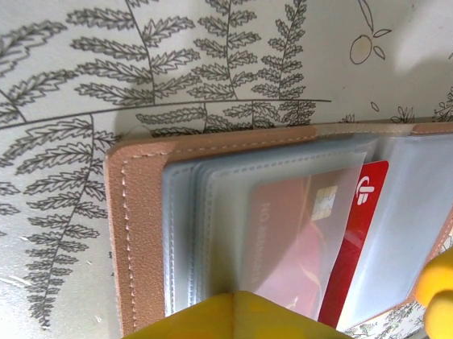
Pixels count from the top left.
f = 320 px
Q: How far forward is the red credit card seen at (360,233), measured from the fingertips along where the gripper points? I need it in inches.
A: about 1.2 inches
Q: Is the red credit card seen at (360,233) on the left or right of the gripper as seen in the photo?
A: right
